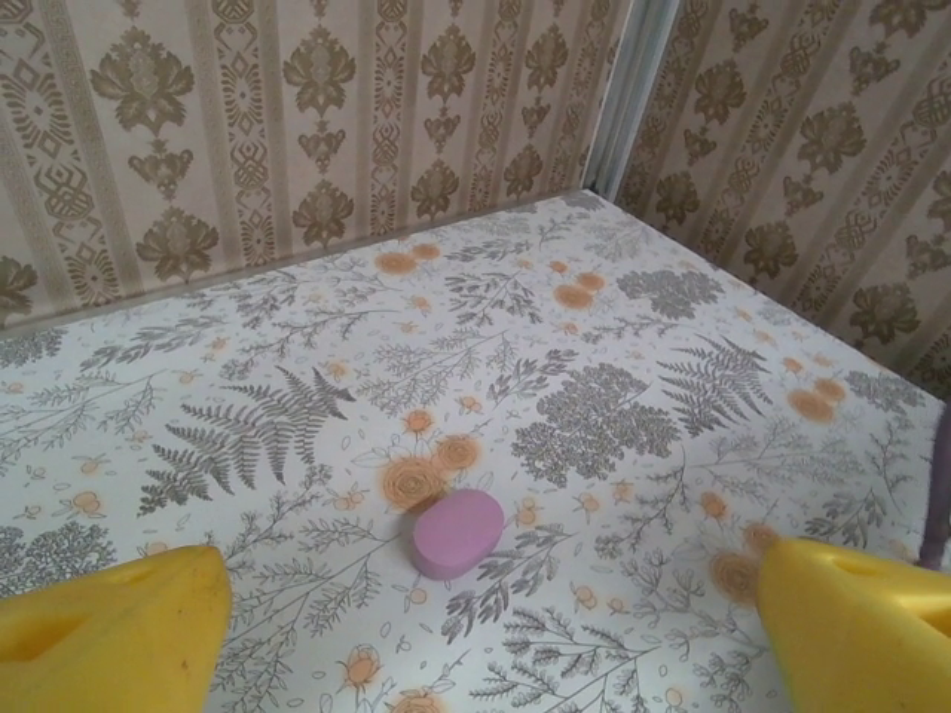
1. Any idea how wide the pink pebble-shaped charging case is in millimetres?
Roughly 42 mm.
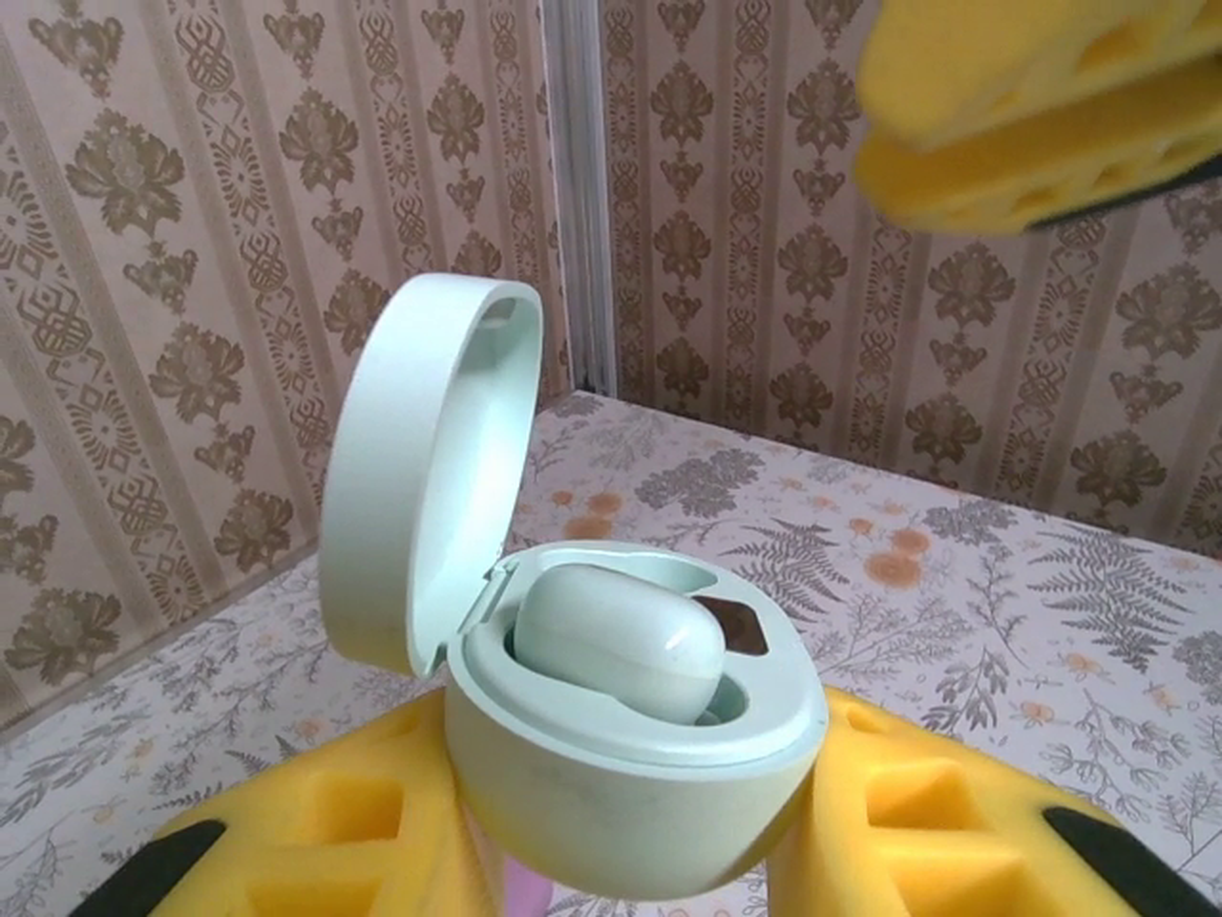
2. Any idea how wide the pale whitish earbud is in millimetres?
Roughly 11 mm.
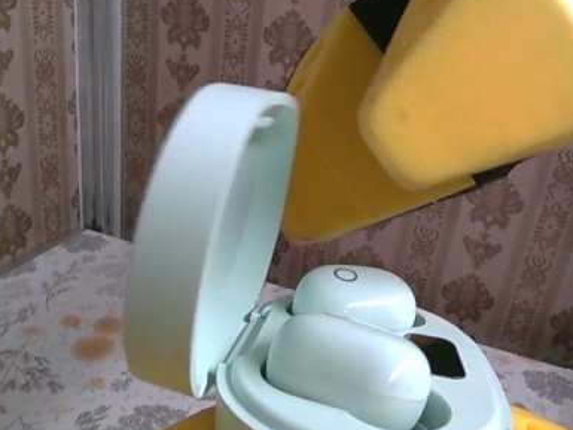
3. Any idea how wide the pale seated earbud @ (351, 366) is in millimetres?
Roughly 11 mm.
